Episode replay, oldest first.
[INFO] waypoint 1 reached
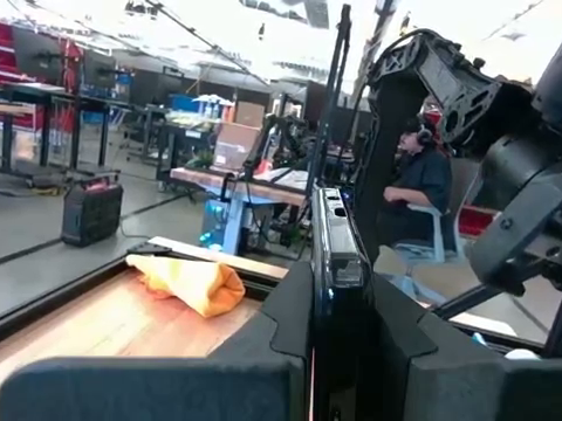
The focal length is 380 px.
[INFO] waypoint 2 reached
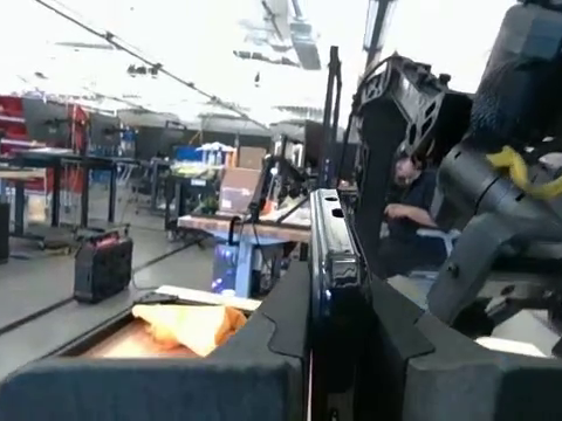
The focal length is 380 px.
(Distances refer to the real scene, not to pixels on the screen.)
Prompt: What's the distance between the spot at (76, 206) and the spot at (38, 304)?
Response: about 7.1 ft

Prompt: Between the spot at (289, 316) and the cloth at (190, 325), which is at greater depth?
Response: the cloth at (190, 325)

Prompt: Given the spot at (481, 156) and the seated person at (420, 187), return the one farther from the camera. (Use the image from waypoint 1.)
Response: the seated person at (420, 187)

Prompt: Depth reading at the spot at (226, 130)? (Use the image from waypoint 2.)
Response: about 16.4 ft

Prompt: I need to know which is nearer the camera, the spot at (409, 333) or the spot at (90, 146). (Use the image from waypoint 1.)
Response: the spot at (409, 333)

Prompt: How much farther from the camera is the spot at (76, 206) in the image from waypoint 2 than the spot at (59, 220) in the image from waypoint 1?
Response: 4.4 ft

